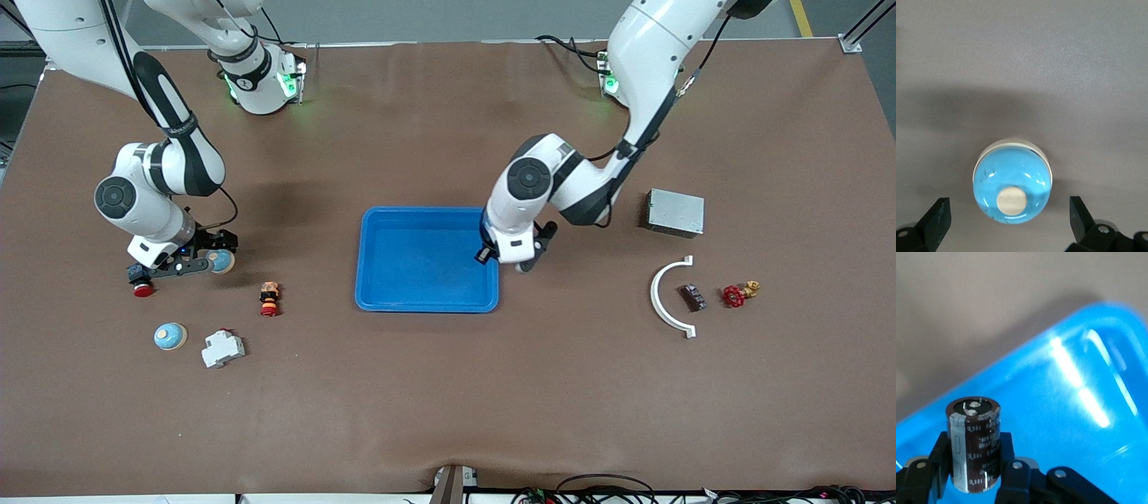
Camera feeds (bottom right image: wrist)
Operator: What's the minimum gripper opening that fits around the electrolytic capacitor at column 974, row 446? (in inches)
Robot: 1.0 in
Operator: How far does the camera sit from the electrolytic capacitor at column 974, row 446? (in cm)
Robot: Estimated at 12.2 cm.
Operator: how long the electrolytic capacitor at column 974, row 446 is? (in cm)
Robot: Estimated 5.1 cm.
